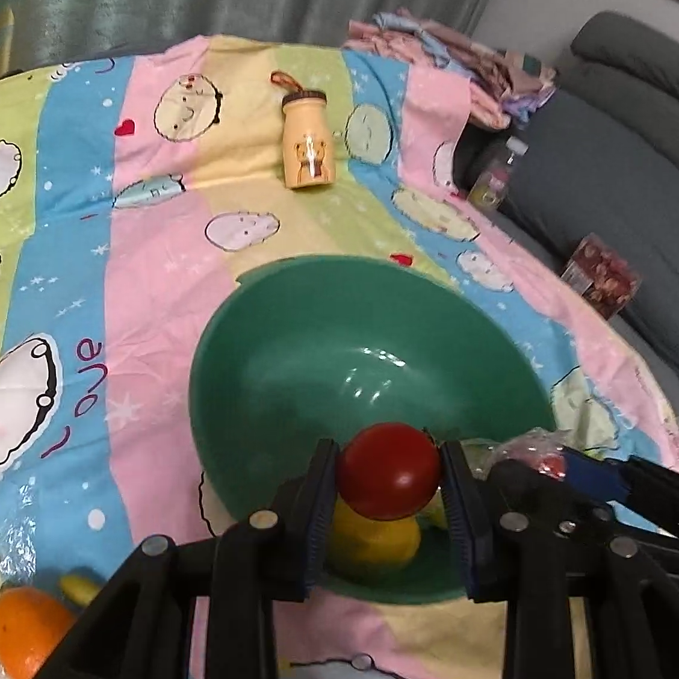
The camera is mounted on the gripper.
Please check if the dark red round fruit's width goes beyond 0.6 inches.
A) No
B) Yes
B
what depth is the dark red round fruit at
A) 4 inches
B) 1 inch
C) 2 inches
A
